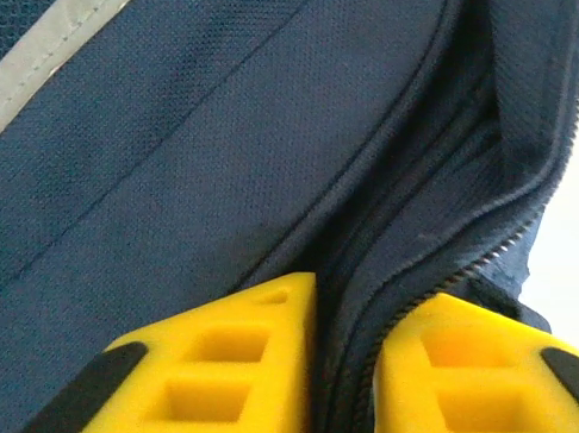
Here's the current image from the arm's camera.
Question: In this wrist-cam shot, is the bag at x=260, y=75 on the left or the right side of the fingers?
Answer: left

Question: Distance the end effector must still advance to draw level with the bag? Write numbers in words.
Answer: three centimetres

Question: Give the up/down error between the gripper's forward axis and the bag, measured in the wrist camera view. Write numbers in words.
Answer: up: four centimetres

